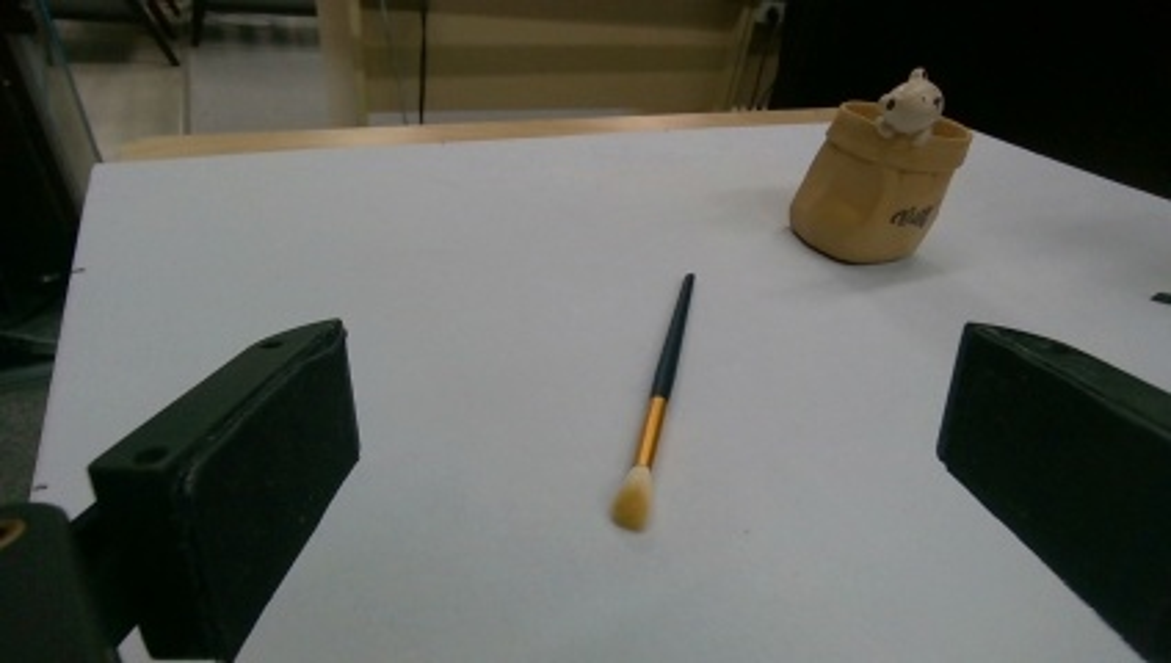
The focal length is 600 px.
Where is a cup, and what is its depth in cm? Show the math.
Position in the image: (871, 194)
Opposite edges: (825, 141), (943, 200)
Span in the image = √((943 − 825)² + (200 − 141)²) = 132 px
True span ≈ 7.5 cm
Distance = focal length × true span ÷ span in the image = 600 × 7.5 ÷ 132 = 34.1 cm
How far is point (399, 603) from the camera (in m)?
0.15
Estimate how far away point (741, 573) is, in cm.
17.5
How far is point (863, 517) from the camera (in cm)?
19.8
